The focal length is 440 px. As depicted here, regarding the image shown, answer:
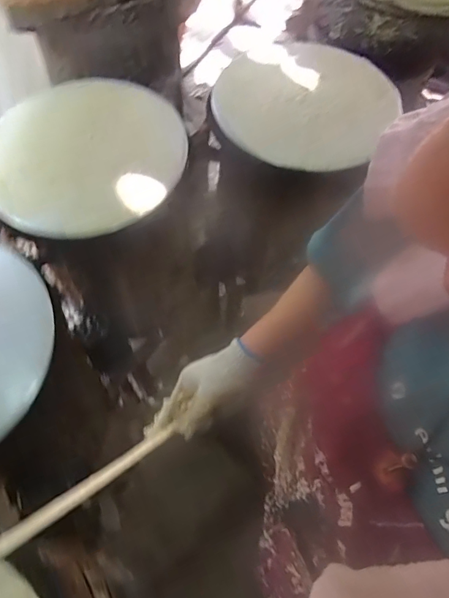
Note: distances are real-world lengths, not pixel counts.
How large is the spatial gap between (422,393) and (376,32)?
1096 mm

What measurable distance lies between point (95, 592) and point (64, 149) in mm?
803

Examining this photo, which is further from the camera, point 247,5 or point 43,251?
point 247,5

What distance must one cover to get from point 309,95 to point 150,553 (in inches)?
48.54

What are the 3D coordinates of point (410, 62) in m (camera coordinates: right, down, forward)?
(0.455, -0.581, 1.115)

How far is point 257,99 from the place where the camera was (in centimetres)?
94.4

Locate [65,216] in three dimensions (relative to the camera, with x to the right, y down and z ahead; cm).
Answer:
(-27.5, -14.2, 75.9)

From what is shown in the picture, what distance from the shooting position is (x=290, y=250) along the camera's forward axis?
46.25 inches

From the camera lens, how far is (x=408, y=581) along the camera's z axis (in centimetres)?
25.5

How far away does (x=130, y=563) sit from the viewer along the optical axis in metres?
1.18

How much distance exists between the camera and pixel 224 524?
4.200ft

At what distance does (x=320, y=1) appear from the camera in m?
1.15

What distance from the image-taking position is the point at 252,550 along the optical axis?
1229mm

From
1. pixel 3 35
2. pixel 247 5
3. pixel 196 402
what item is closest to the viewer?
pixel 196 402

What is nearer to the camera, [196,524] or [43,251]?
[43,251]

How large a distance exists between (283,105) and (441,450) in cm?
84.2

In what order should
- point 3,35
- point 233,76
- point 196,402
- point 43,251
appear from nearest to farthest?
1. point 196,402
2. point 43,251
3. point 233,76
4. point 3,35

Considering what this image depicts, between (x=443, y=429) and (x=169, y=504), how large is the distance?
1229 mm

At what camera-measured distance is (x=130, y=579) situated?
45.48 inches

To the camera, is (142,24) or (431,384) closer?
(431,384)

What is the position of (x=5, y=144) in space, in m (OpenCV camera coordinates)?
(-0.406, -0.287, 0.817)

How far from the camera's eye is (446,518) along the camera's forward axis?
0.780 ft

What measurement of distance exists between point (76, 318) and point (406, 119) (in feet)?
3.00
